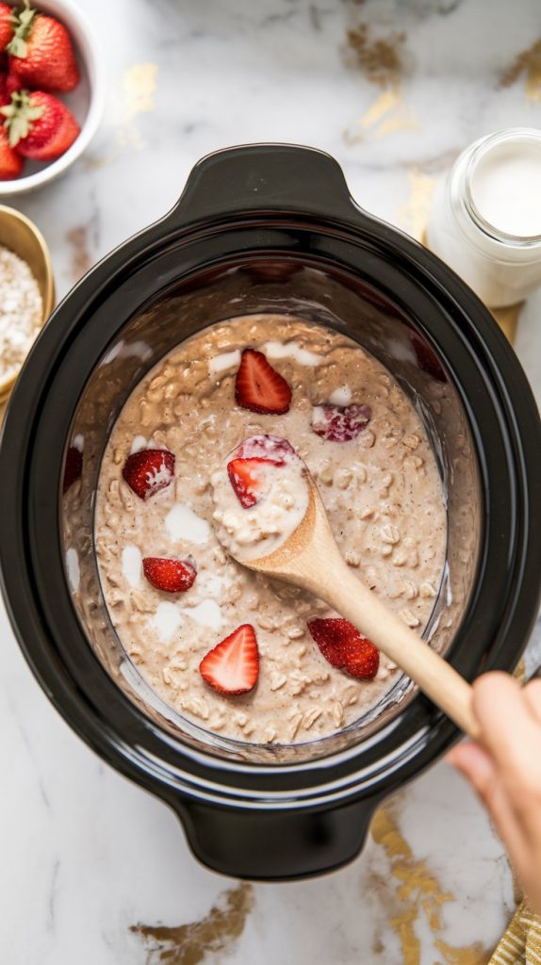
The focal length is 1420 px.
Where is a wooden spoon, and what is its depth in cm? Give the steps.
Pixel: (364, 609)
Endpoints: (290, 535), (477, 725)
Apparent size = sqrt((477 - 290)^2 + (725 - 535)^2) = 267 px
Physical size: about 14.1 cm
Distance = focal length * physical size / apparent size = 1420 * 14.1 / 267 = 75.0 cm
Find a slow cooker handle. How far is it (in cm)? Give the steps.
Pixel: (275, 839)
Endpoints: (188, 839), (364, 839)
Apparent size = 364 - 188 = 176 px
Physical size: about 8.8 cm
Distance = focal length * physical size / apparent size = 1420 * 8.8 / 176 = 71.0 cm
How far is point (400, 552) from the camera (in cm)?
82.8
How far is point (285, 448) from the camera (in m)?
0.83
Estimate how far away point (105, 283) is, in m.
0.73
